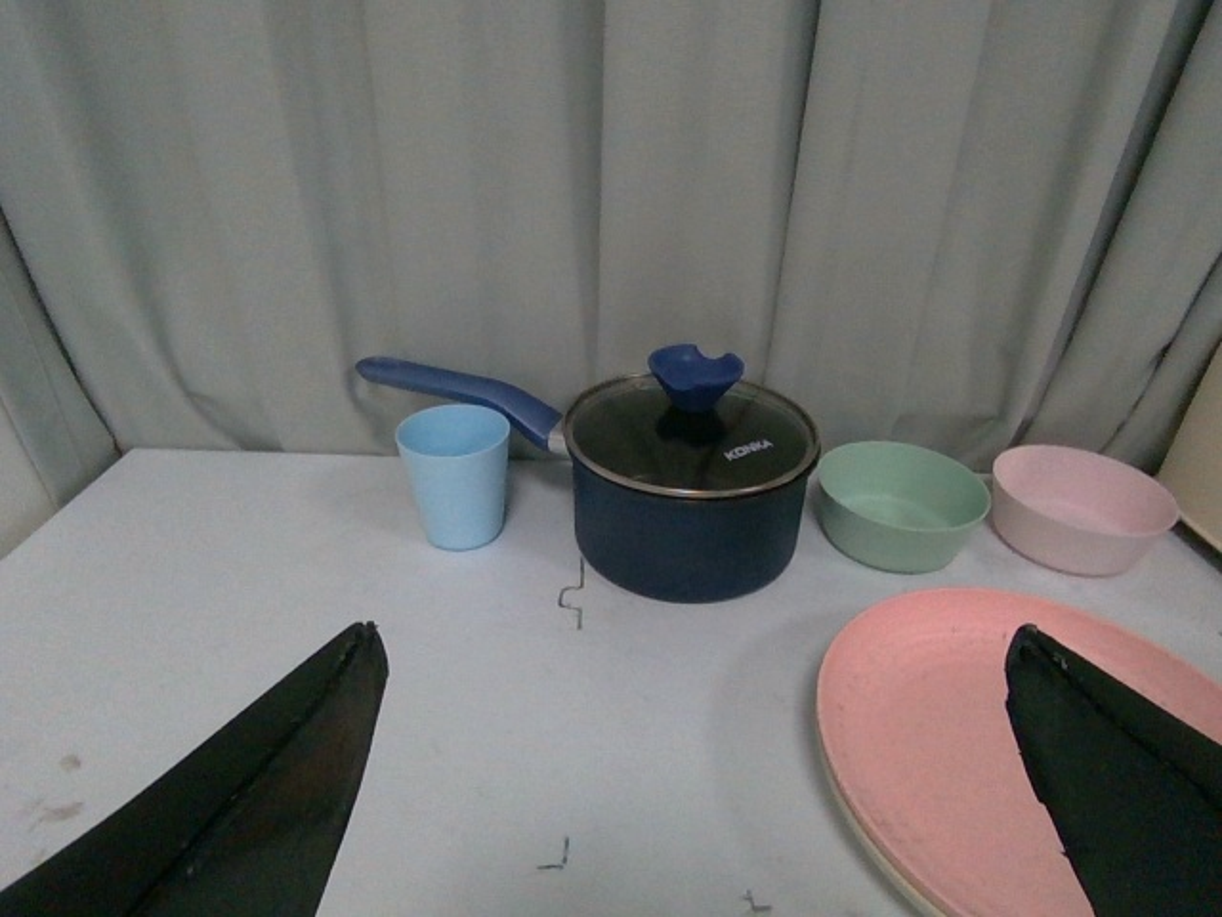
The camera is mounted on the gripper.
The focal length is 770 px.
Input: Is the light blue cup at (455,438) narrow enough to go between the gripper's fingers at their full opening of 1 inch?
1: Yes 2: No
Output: 2
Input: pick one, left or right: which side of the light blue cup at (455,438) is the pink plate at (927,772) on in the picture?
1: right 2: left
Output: 1
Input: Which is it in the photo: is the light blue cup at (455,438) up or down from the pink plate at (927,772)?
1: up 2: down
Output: 1
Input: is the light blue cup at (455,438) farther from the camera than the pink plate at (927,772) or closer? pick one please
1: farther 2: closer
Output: 1
